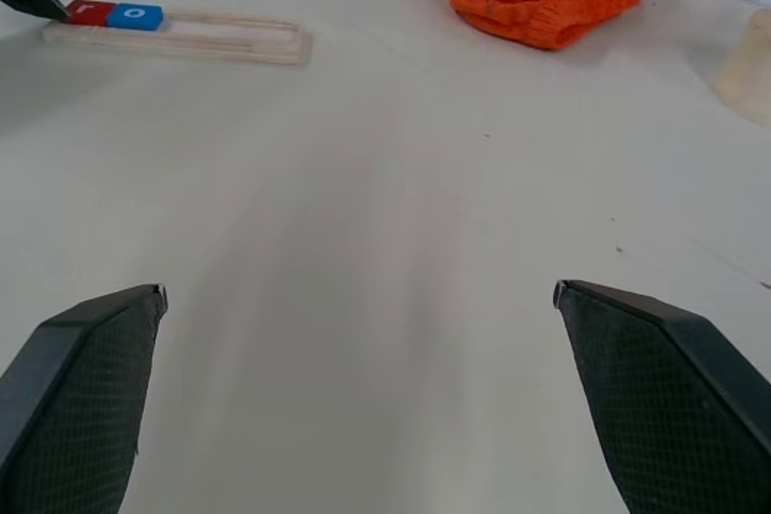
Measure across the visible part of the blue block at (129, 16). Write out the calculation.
Actual size ≈ 3.4 cm
Edge pixels: (109, 15), (163, 18)
Size in the image = √((163 - 109)² + (18 - 15)²) = 54 px
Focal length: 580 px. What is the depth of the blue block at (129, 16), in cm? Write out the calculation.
Depth = focal length · actual size / size in the image = 580 · 3.4 / 54 = 36.5 cm
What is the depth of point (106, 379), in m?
0.08
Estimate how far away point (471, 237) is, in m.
0.28
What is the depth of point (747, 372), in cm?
6.6
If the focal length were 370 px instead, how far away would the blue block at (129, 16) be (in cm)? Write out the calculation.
Depth = focal length · actual size / size in the image = 370 · 3.4 / 54 = 23.3 cm
